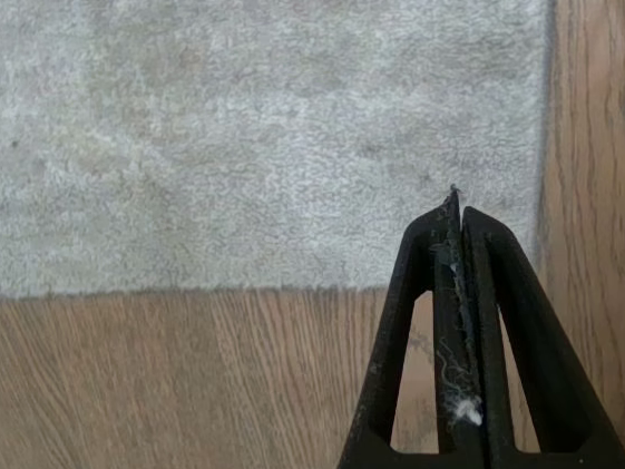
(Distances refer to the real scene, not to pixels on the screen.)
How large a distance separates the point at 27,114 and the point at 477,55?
28.3 cm

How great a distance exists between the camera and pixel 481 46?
41.9cm

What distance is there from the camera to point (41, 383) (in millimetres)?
576

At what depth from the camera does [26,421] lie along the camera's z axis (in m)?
0.59

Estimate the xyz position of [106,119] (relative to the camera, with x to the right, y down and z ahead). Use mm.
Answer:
(-128, -72, 474)

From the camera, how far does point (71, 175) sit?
1.617ft

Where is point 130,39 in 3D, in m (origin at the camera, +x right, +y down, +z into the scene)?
(-0.107, -0.117, 0.452)

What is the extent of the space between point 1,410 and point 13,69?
0.910ft

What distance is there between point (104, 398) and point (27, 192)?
172 millimetres

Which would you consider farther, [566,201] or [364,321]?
[364,321]

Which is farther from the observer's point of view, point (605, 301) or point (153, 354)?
point (153, 354)

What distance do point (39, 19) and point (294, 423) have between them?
33.0 cm

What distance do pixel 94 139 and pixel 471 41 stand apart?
24.5 cm

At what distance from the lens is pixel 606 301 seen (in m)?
0.49

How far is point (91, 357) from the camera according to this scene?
55.8 cm

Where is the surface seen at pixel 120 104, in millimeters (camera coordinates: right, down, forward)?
(-117, -81, 469)

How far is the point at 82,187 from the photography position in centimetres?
49.5

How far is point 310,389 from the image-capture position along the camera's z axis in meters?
0.55

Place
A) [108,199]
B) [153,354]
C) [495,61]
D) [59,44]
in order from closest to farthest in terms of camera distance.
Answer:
[495,61] < [59,44] < [108,199] < [153,354]

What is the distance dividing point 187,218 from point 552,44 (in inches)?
10.14

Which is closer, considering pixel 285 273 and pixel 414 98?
pixel 414 98

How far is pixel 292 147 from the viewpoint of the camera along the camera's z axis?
18.10 inches

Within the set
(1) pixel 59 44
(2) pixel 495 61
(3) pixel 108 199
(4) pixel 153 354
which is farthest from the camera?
(4) pixel 153 354
